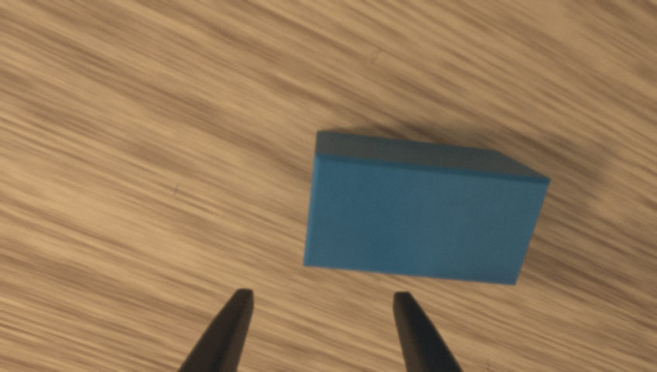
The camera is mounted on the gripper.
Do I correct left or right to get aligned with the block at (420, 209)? The answer is right.
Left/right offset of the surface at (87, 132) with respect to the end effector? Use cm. About 8 centimetres left, I think.
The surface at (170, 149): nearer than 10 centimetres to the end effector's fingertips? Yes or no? yes
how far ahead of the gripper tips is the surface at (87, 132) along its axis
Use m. About 0.02 metres along the axis.
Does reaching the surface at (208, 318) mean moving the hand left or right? Left for the surface at (208, 318).
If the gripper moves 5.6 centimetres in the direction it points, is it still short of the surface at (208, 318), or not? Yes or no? no
